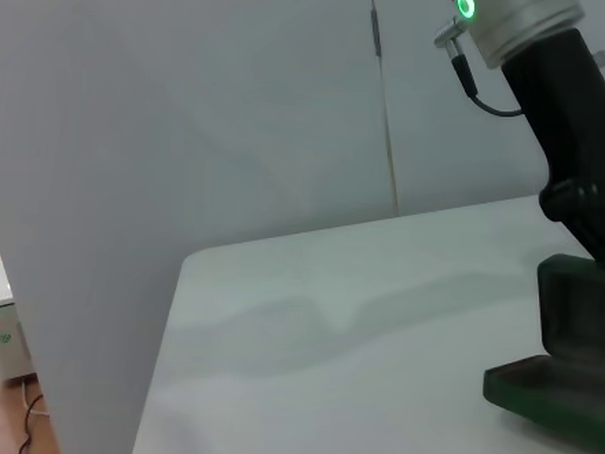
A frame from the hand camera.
Relative to the camera, point (264, 431) sits at a depth of 0.50 metres.
Relative to the camera, point (138, 223) sits at a depth of 0.79 metres.
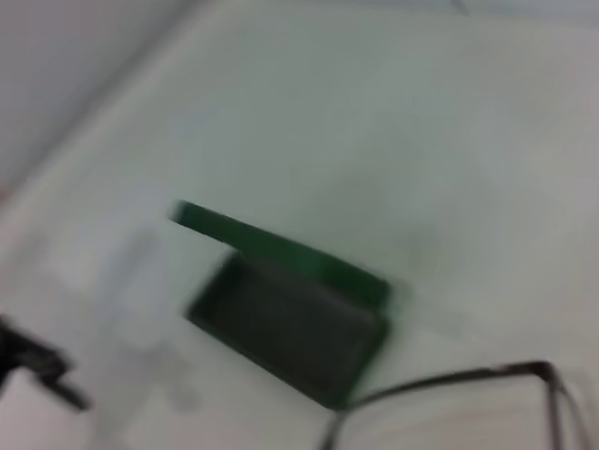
Relative to the camera, point (346, 129) sits at a depth of 0.52 metres.
Relative to the camera, point (89, 254) sits at a depth of 0.61 metres.
